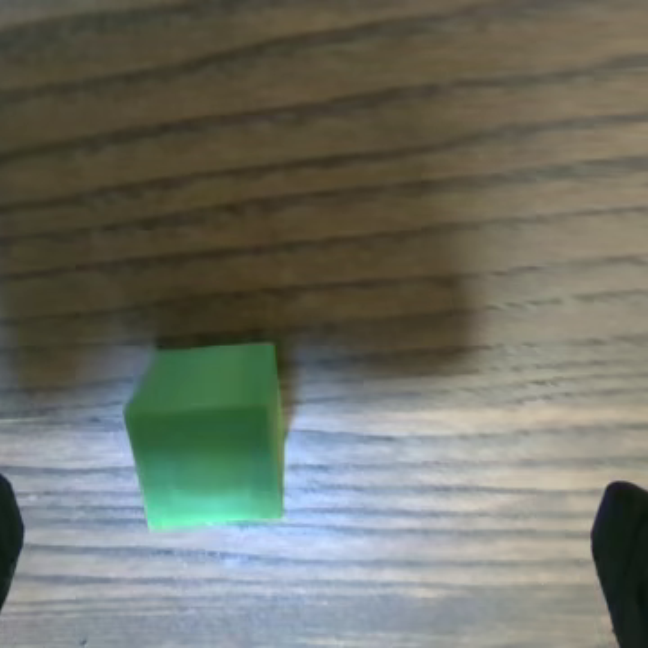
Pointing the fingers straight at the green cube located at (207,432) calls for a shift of 18 millimeters to the left and 8 millimeters up.
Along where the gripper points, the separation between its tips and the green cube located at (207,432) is 11 millimeters.
